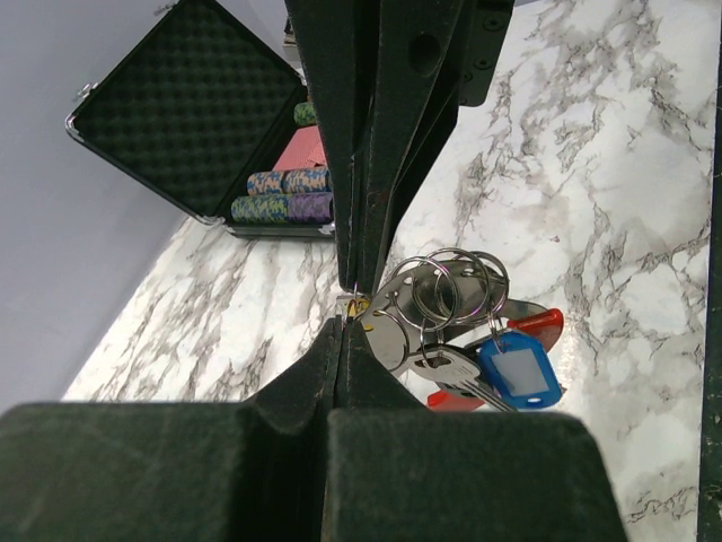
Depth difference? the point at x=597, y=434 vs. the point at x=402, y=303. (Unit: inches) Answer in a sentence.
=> From the camera, the point at x=597, y=434 is more distant than the point at x=402, y=303 by 5.6 inches.
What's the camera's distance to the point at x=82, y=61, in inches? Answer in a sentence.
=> From where the picture was taken, the point at x=82, y=61 is about 24.3 inches away.
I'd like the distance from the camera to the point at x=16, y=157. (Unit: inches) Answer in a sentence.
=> The estimated depth of the point at x=16, y=157 from the camera is 22.2 inches.
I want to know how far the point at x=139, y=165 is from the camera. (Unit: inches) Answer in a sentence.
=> The estimated depth of the point at x=139, y=165 from the camera is 22.3 inches.
